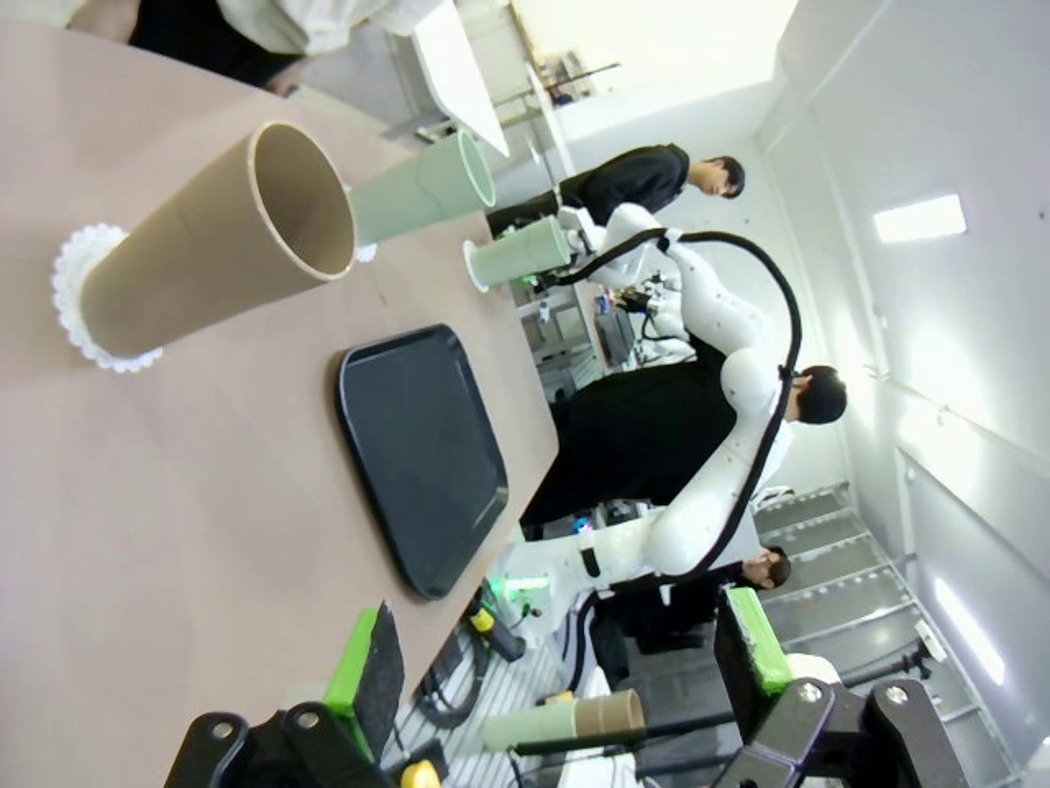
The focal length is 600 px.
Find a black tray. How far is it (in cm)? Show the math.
Location: (424, 452)
Edge pixels: (386, 341), (465, 569)
Span in the image = √((465 - 386)² + (569 - 341)²) = 241 px
Real span ≈ 26.6 cm
Depth = focal length × real span / span in the image = 600 × 26.6 / 241 = 66.2 cm
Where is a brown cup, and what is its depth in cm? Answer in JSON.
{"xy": [214, 247], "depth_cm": 24.1}
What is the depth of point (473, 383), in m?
0.833
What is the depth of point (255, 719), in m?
0.323
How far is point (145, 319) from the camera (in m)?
0.276
